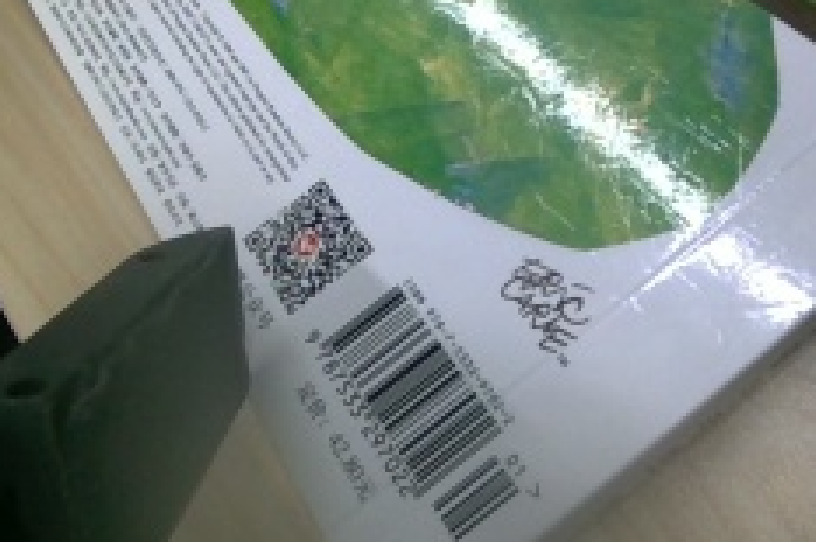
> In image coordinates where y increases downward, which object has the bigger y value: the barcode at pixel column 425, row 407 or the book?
the barcode
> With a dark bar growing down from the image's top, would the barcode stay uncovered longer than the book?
yes
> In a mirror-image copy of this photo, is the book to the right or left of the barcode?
left
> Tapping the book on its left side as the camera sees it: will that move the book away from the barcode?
yes
